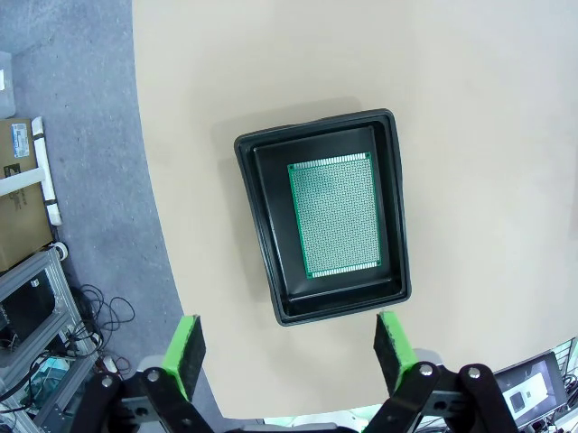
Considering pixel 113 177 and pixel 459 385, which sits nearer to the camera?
pixel 459 385

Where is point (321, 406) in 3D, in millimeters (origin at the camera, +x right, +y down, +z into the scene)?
(43, 257, 397)

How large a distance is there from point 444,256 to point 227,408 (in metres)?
0.348

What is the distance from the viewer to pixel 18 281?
89.3 centimetres

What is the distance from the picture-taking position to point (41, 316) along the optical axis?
103.6cm

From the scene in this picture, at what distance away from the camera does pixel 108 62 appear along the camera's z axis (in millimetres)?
1005

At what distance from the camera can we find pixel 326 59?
0.885 feet

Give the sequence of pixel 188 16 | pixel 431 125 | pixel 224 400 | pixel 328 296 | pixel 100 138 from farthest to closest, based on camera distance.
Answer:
pixel 100 138, pixel 224 400, pixel 328 296, pixel 431 125, pixel 188 16

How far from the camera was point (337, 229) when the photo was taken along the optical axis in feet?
1.039

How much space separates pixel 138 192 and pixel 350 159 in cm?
108.2

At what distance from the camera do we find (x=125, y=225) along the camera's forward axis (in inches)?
47.41

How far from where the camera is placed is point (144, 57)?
262 mm

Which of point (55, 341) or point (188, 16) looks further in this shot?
point (55, 341)

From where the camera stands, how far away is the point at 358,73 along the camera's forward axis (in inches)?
10.78

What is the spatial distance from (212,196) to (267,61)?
0.137 meters

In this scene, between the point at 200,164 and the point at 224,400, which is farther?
the point at 224,400

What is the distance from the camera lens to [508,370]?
1.893 ft

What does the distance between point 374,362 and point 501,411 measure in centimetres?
33.3

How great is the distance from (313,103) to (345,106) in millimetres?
29

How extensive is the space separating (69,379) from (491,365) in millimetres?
1515

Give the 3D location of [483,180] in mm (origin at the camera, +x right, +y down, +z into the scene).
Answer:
(209, -43, 306)

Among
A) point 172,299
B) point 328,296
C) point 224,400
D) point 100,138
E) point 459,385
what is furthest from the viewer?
point 172,299

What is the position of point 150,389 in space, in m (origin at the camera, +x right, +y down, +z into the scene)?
(-0.052, 0.063, 0.102)
